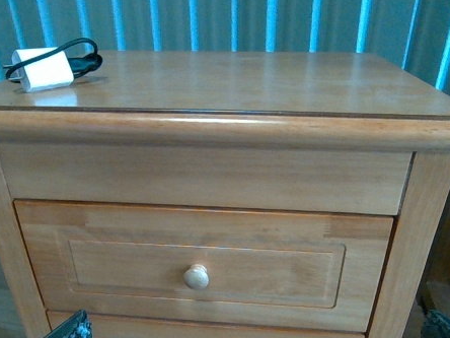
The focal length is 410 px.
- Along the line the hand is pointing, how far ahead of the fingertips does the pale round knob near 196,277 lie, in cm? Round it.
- around 25 centimetres
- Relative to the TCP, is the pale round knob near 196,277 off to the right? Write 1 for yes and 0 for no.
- 0
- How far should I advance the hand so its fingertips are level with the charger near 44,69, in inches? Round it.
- around 13 inches
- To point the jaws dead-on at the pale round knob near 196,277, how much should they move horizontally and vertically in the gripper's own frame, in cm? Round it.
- left 3 centimetres, down 17 centimetres
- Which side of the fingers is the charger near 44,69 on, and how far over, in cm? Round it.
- left 18 centimetres
